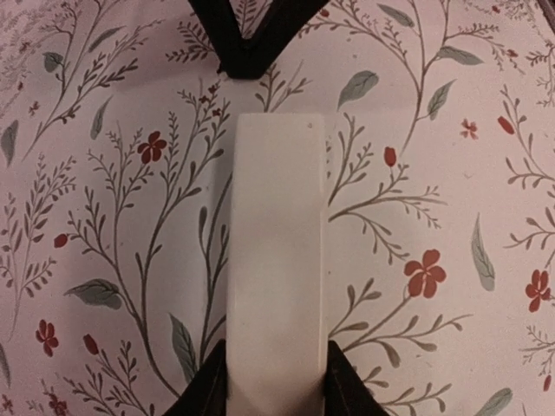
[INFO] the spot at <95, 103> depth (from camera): 12.9 centimetres
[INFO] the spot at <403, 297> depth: 9.8 centimetres
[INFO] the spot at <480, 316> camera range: 9.3 centimetres
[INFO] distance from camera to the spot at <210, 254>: 10.7 centimetres
